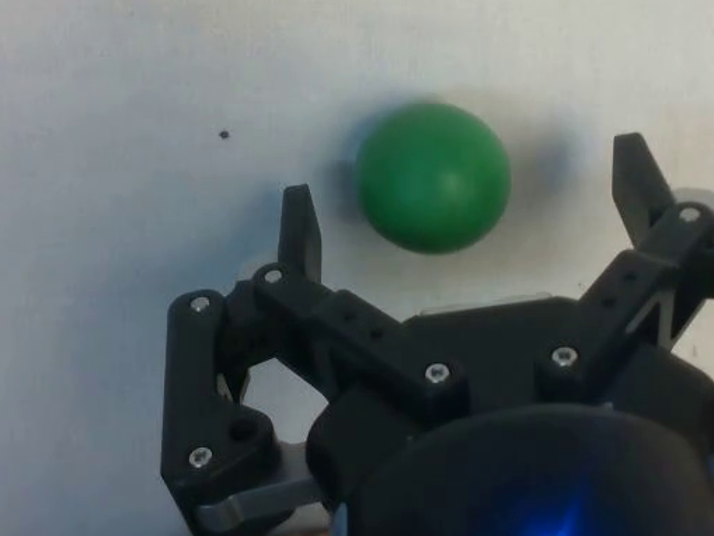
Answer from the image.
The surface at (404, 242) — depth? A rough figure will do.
24 cm.

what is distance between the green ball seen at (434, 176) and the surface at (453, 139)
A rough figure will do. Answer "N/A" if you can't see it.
1 cm.

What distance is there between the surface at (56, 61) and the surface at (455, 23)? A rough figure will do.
11 cm.

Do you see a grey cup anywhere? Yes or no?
No.

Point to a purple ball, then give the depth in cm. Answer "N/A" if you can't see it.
N/A

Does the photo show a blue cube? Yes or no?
No.

